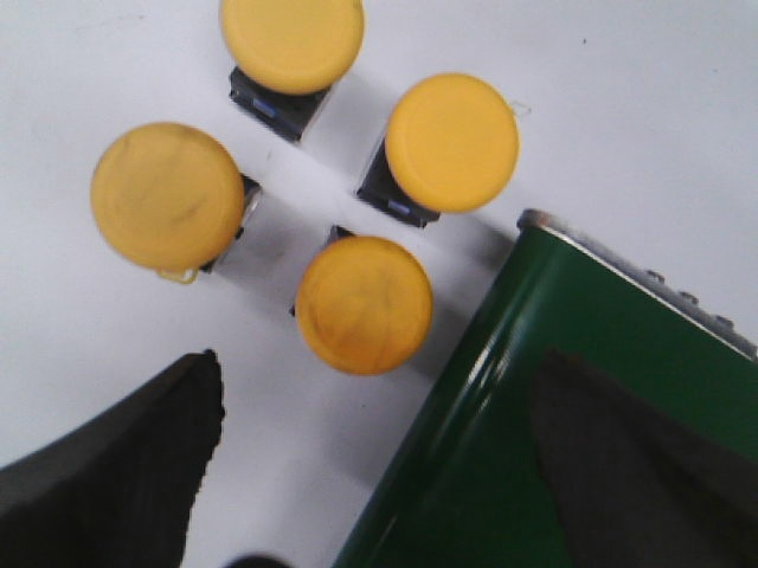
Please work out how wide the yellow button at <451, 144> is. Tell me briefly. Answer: 3.8 cm or so.
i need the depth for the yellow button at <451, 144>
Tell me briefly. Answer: Roughly 16.2 cm.
